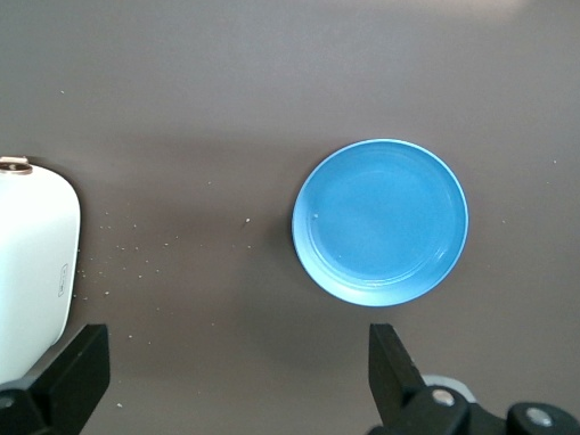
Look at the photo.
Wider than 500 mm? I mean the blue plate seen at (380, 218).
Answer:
No.
